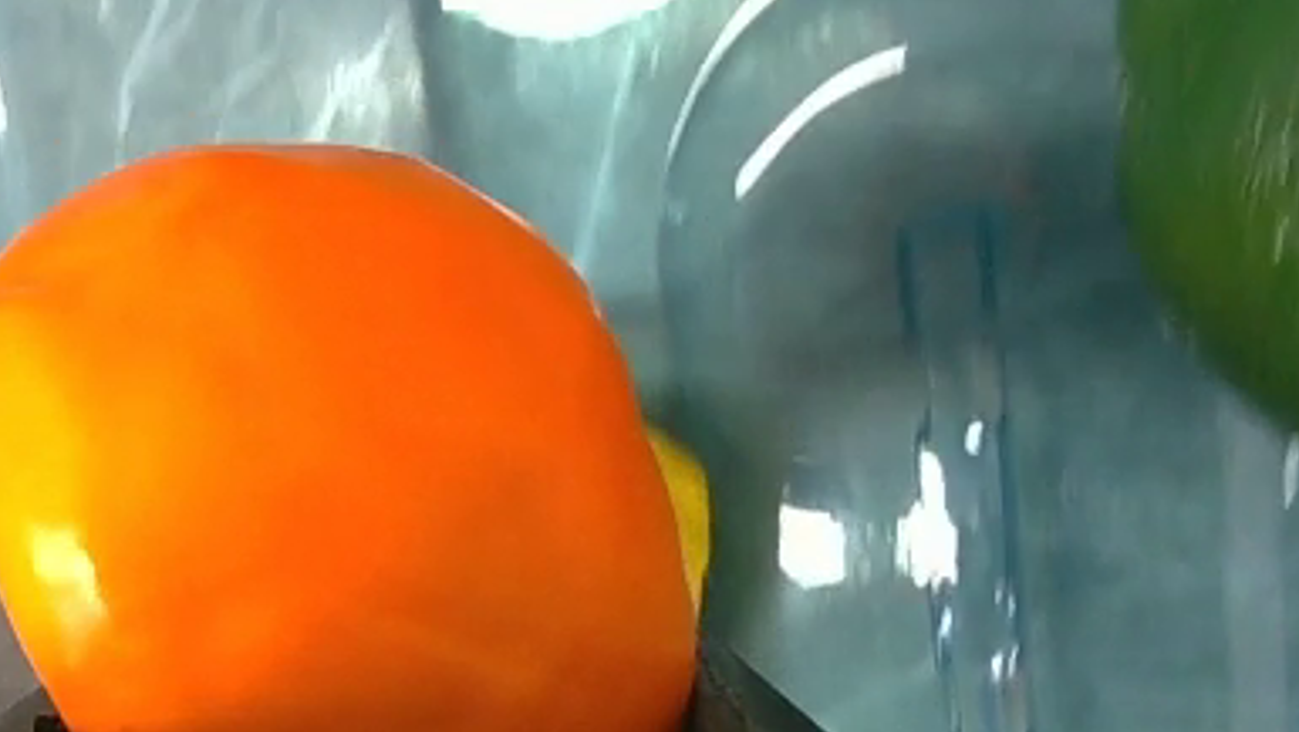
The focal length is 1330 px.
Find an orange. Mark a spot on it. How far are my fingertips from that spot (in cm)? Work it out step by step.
Where the fingertips would meet: at (417, 653), depth ≈ 14.9 cm
Orange: at (315, 497), depth ≈ 9.7 cm
Ahead = object depth − fingertip depth = 9.7 − 14.9 = -5.2 cm
Right of the fingertips ≈ -0.6 cm
Down from the fingertips ≈ -1.8 cm
Distance = √(ahead² + right² + down²) = √((-5.2)² + (-0.6)² + (-1.8)²) = 5.5 cm
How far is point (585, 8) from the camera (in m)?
0.22
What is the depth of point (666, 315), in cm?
22.8
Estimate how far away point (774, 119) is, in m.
0.21
